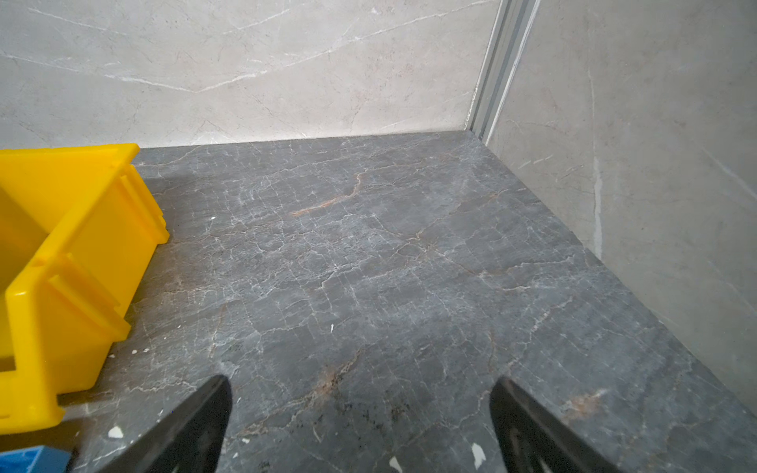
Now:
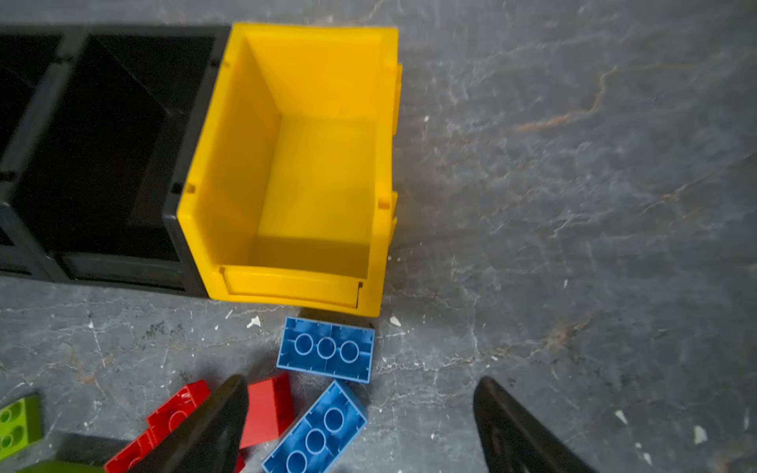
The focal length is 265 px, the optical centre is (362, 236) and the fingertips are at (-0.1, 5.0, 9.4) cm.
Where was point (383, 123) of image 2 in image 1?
[80, 201]
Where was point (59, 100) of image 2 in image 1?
out of view
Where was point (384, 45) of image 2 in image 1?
[118, 153]
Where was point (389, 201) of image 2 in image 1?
[48, 259]
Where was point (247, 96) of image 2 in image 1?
out of view
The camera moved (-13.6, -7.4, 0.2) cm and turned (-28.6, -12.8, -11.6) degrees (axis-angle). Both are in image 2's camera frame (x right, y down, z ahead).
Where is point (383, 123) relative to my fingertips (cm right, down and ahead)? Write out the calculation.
Match in image 1: (80, 201)
Lens distortion: small
With the camera's turn undone = (80, 201) rotated by (28.6, 12.8, 11.6) degrees = (158, 9)
Disparity in x = 158 − 383 = -225 px
Pixels from centre = 158 − 362 = -204 px
Depth = (focal length × move right − pixels from centre × move ahead) / disparity = (265 × (-13.6) − (-204) × 0.2) / (-225) = (-3604 − (-40.8)) / (-225) = -3563.2 / (-225) = 15.8 cm
Right of the camera ≈ 1.2 cm
Down from the camera ≈ -6.3 cm
From the fingertips = (right, down, depth) − fingertips = (1.2, -6.3, 15.8) − (-0.1, 5.0, 9.4) = (1.3, -11.3, 6.4) cm
Between the fingers? no
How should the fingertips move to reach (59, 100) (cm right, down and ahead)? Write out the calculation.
Match in image 1: out of view, so can't triangulate
Depth ≈ 18.5 cm
Right of the camera ≈ -21.2 cm
Down from the camera ≈ -9.0 cm
From the fingertips = (right, down, depth) − fingertips = (-21.2, -9.0, 18.5) − (-0.1, 5.0, 9.4) = (-21.1, -14.0, 9.1) cm
Between the fingers? no
